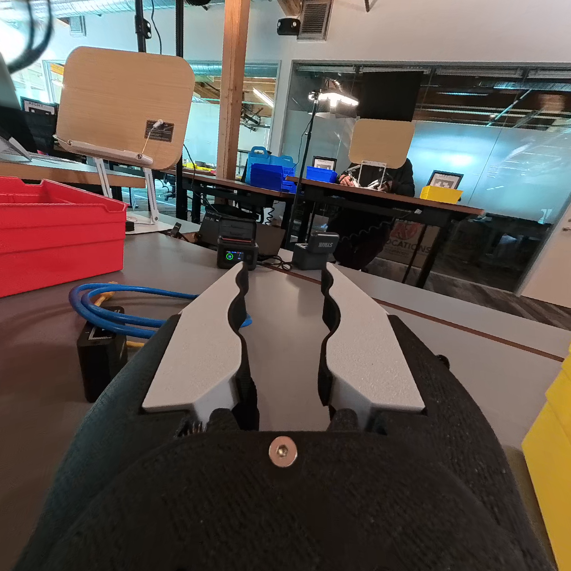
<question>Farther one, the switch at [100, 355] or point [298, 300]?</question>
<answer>point [298, 300]</answer>
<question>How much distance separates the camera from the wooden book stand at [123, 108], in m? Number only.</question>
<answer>0.545</answer>
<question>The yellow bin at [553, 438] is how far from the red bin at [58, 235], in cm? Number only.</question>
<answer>49.6</answer>
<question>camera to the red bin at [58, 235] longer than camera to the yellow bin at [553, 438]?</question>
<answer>Yep.</answer>
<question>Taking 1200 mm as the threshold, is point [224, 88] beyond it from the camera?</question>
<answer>Yep.</answer>
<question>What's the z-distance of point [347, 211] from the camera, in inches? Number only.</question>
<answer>74.4</answer>
